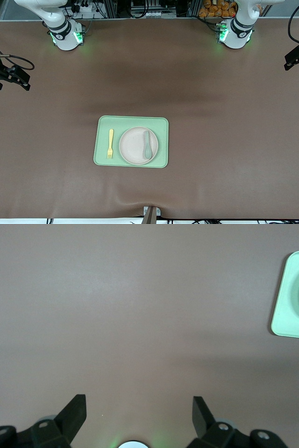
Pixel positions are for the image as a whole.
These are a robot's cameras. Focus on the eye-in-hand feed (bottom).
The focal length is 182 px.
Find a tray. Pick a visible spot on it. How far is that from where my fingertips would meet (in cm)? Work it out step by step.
Where the fingertips would meet: at (139, 406), depth ≈ 16.4 cm
Tray: at (285, 307), depth ≈ 58.4 cm
Forward = object depth - fingertip depth = 58.4 - 16.4 = 42.0 cm
Right of the fingertips ≈ 44.8 cm
Down from the fingertips ≈ -16.1 cm
Straight-line distance = √(forward² + right² + down²) = √(42.0² + 44.8² + (-16.1)²) = 63.5 cm
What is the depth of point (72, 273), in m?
0.594
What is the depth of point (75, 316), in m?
0.619
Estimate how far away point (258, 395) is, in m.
0.646
